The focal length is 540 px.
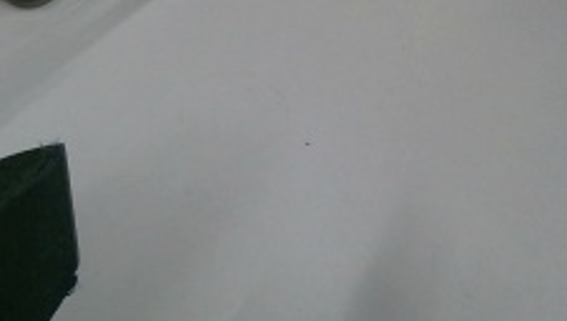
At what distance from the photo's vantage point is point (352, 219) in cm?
17.0

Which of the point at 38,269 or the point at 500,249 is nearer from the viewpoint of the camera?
the point at 38,269

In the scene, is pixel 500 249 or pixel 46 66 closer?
pixel 500 249

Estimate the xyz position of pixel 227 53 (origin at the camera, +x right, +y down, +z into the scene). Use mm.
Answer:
(-22, -42, 211)

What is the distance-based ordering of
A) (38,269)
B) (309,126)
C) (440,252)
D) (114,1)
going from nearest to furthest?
(38,269) → (440,252) → (309,126) → (114,1)

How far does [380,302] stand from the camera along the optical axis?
0.506 ft

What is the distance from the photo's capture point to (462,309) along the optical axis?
6.14 inches

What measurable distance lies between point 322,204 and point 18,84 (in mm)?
113

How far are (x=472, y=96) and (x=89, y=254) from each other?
0.151 meters

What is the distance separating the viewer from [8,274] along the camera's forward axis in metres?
0.068

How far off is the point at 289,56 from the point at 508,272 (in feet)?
0.363

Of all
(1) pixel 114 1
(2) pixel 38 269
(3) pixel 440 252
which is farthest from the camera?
(1) pixel 114 1

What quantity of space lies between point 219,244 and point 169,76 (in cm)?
7.2

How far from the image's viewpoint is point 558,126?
0.209m

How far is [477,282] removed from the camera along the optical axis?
16.2 cm

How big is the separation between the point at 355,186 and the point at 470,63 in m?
0.088

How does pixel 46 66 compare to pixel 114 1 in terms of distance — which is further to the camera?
pixel 114 1

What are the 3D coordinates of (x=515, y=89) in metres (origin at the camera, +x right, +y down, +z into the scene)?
(0.095, -0.029, 0.219)

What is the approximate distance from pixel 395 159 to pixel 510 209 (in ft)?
0.135

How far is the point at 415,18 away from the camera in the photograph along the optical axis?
0.791 feet

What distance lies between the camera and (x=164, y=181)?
0.559 ft

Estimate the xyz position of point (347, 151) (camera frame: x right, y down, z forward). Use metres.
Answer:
(0.022, -0.003, 0.187)

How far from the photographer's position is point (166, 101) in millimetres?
191
